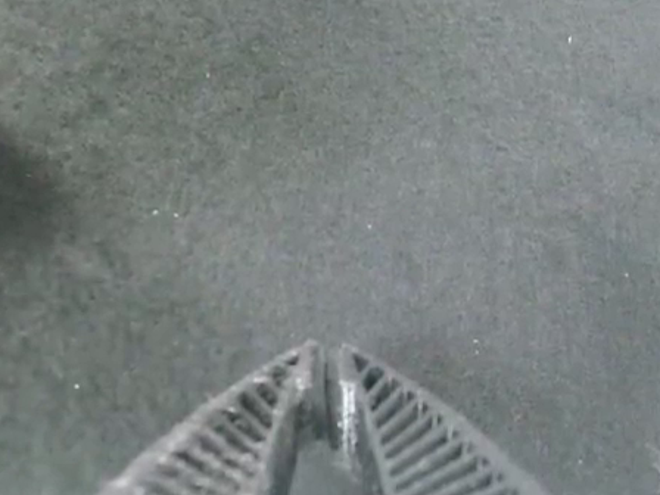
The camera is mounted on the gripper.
**Question:** Camera-to-point at 176,417 range?
a: 17 centimeters
b: 10 centimeters
**Answer:** a

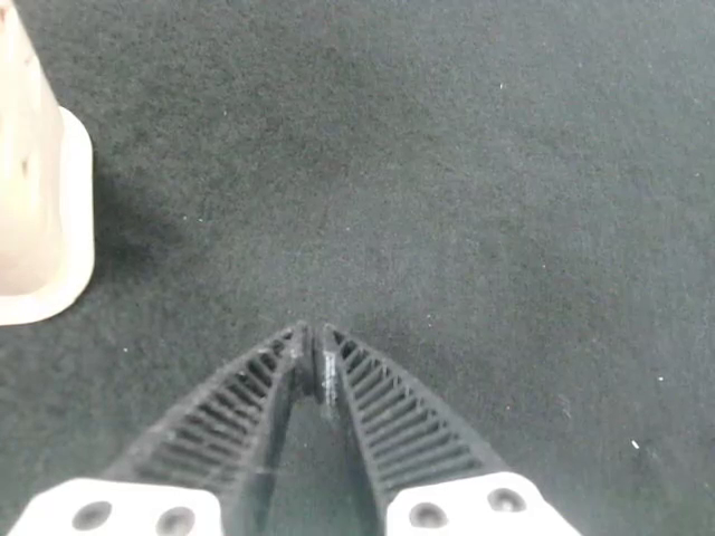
**Question:** Camera-to-point at 649,151 range?
a: 26 centimeters
b: 15 centimeters
**Answer:** a

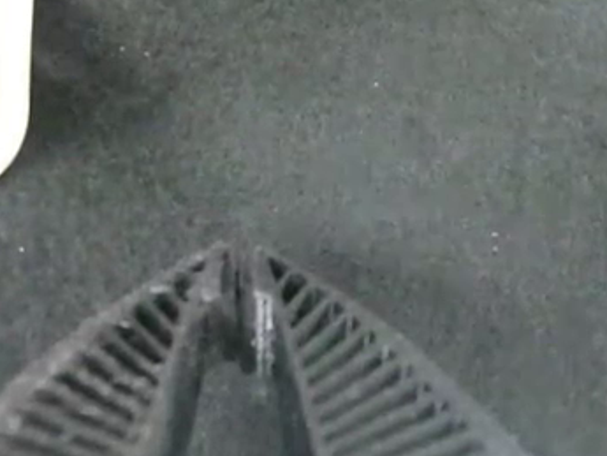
**Question:** Camera-to-point at 99,280 range?
a: 4 centimeters
b: 17 centimeters
c: 8 centimeters
**Answer:** b

